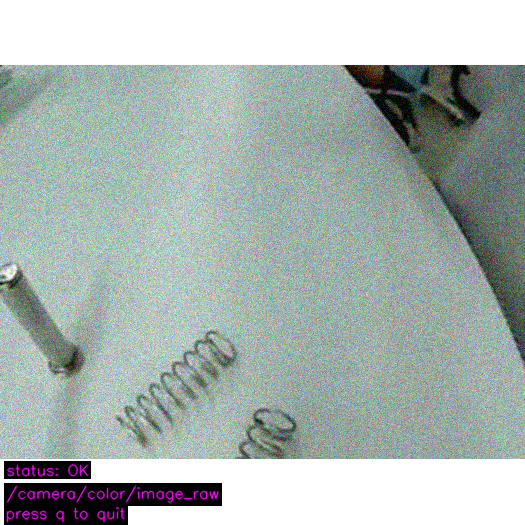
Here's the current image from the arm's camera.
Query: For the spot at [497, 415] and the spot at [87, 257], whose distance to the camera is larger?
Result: the spot at [87, 257]
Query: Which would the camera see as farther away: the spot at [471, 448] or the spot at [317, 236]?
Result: The spot at [317, 236] is deeper.
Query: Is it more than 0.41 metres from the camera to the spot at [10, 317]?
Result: No.
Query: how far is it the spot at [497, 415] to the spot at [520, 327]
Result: That's roughly 0.073 metres.
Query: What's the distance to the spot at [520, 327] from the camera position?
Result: 0.186 metres, roughly.
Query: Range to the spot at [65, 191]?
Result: The camera is 0.265 metres from the spot at [65, 191].
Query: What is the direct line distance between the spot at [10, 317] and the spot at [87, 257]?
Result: roughly 0.055 metres
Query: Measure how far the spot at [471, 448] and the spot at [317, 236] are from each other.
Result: Estimated: 0.131 metres.
